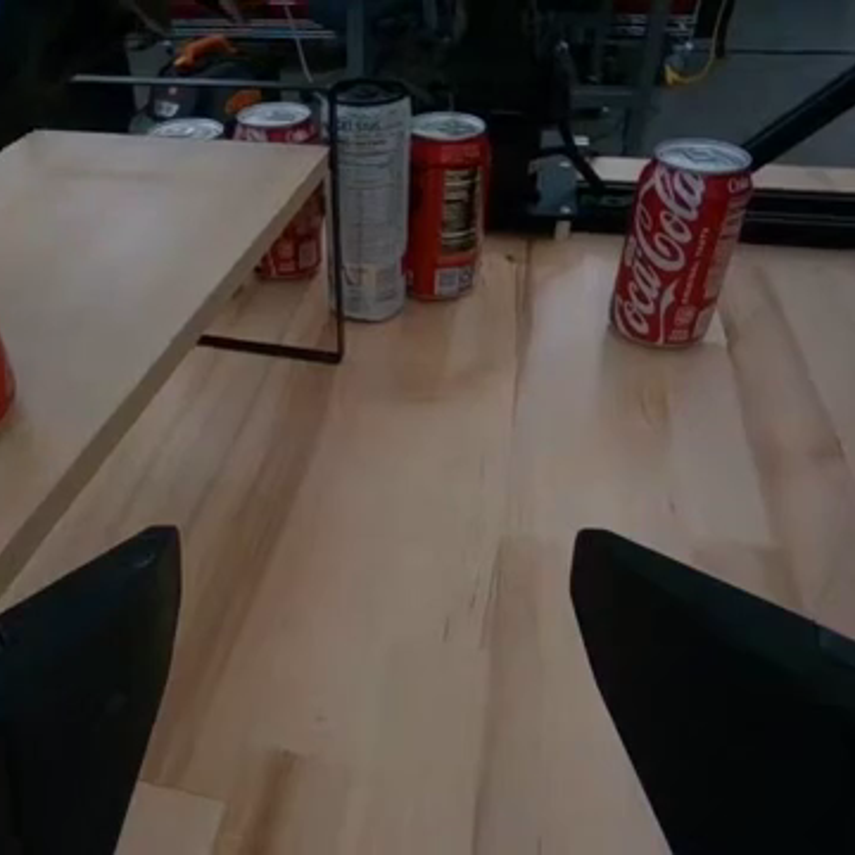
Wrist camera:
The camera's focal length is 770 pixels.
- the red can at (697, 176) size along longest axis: 13.1 cm
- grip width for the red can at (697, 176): 6.2 cm
